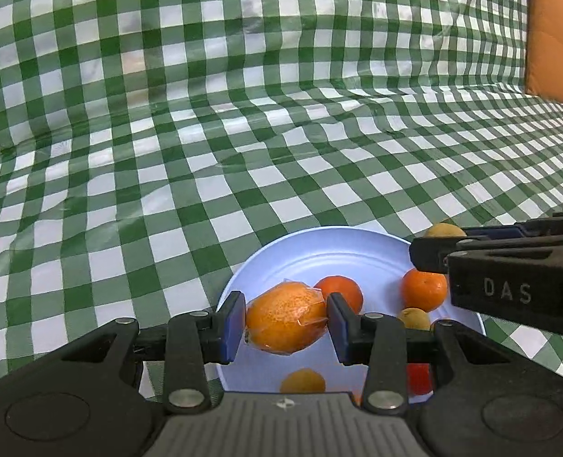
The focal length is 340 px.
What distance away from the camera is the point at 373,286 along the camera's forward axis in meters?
0.28

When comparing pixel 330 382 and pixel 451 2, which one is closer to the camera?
pixel 330 382

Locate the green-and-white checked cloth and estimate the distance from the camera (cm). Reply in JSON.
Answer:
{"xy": [205, 118], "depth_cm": 45.1}

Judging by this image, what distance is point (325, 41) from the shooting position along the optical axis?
512mm

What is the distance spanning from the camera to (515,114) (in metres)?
0.62

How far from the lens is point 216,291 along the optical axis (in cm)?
27.1

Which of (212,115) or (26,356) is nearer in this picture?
(26,356)

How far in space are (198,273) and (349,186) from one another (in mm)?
193

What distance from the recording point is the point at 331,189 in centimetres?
36.7

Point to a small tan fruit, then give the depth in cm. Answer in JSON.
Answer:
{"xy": [413, 318], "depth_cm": 23.2}

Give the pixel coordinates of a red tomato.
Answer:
[419,377]

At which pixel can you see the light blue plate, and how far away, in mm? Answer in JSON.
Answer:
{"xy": [297, 253], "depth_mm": 282}

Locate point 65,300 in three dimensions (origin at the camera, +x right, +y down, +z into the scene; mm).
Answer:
(-185, 63, 244)

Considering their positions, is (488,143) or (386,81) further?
(386,81)

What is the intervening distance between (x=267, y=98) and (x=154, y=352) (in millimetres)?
484

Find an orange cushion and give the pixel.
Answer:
[561, 41]

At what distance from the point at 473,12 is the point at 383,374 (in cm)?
86.8

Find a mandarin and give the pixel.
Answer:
(343, 289)

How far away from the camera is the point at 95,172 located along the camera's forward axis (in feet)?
1.19

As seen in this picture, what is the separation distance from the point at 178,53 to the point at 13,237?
1.093ft

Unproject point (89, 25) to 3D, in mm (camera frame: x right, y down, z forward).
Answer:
(-263, -272, 343)

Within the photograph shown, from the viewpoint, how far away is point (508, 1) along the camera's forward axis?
0.62 m

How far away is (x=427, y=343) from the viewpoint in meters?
0.09
